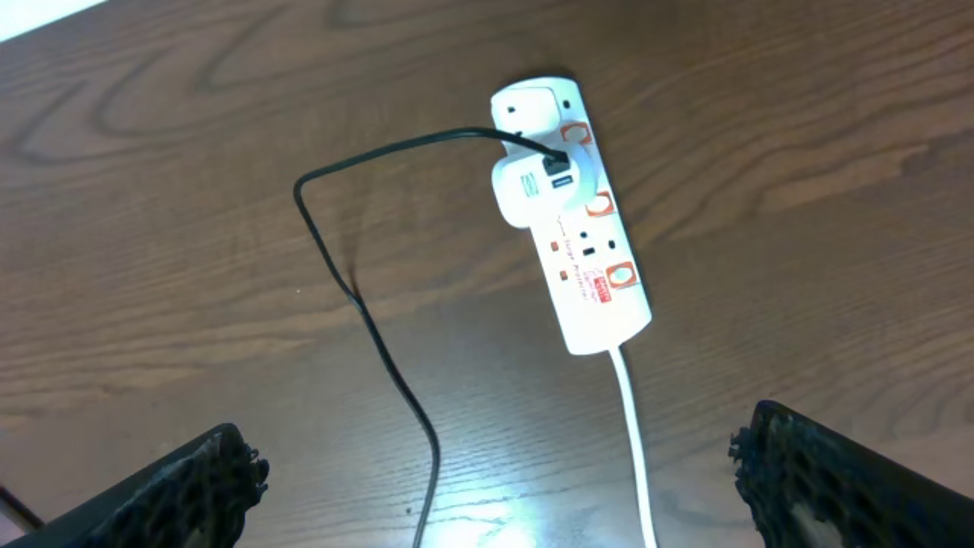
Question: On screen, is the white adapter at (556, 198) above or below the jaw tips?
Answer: The white adapter at (556, 198) appears above the jaw tips in the picture.

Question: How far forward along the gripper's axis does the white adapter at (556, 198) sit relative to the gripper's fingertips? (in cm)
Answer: 25.2 cm more.

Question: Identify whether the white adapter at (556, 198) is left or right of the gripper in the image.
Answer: Right, I think.

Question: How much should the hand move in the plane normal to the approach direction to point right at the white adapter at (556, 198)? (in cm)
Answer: Shift 4.8 cm to the right and 2.3 cm down.

